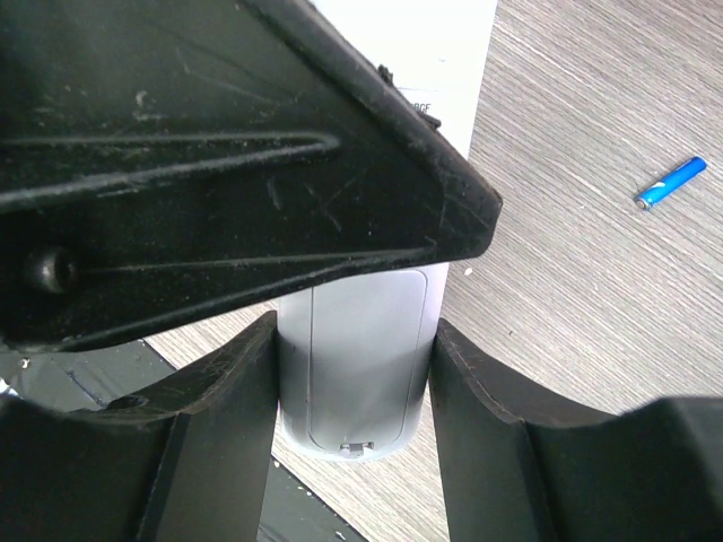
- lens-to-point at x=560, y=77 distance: 28.5 cm
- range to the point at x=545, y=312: 28.8 cm
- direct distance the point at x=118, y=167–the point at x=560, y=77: 29.9 cm
